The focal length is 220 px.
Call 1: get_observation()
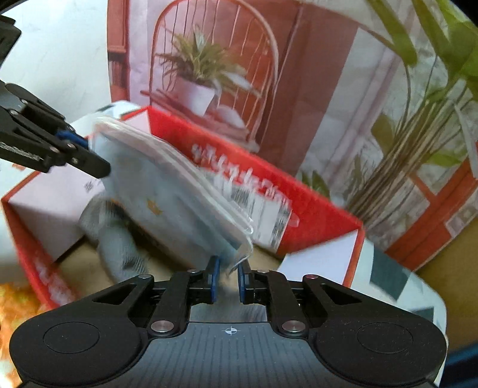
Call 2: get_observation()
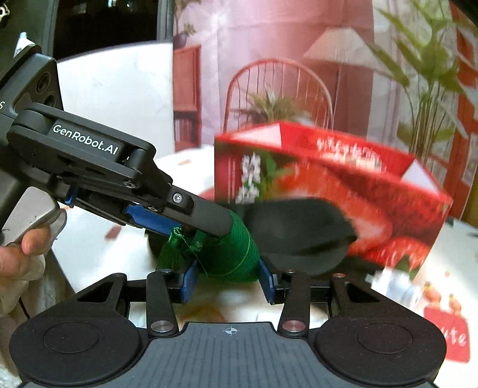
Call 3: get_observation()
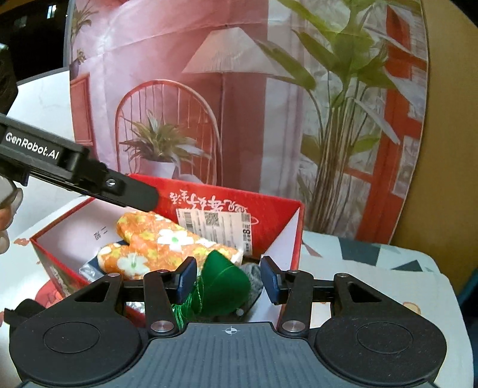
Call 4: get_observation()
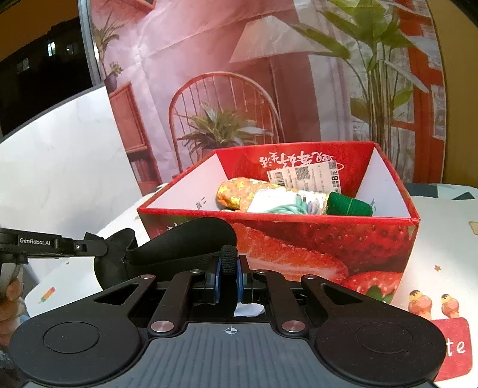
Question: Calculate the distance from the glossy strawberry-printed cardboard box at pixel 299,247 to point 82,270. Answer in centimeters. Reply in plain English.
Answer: Looks like 44.0 centimeters.

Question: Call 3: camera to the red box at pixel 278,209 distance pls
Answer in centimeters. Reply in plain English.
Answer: I'd estimate 32.1 centimeters.

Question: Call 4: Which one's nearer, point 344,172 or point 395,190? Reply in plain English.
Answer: Closer: point 395,190

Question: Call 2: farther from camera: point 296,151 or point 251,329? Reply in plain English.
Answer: Point 296,151, I'd say.

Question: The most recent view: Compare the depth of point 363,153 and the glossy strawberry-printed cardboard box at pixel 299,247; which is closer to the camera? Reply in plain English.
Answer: It's the glossy strawberry-printed cardboard box at pixel 299,247.

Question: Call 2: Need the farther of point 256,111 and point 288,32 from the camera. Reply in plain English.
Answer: It's point 256,111.

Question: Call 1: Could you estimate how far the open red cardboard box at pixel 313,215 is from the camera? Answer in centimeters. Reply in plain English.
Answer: Roughly 22.3 centimeters.

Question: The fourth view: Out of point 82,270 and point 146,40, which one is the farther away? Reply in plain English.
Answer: Probably point 146,40.

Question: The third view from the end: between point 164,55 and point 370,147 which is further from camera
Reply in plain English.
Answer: My answer is point 164,55.

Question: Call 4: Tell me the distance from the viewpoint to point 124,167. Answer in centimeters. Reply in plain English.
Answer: Somewhere near 115.7 centimeters.

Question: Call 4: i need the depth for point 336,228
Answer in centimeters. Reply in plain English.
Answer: The depth is 17.0 centimeters.

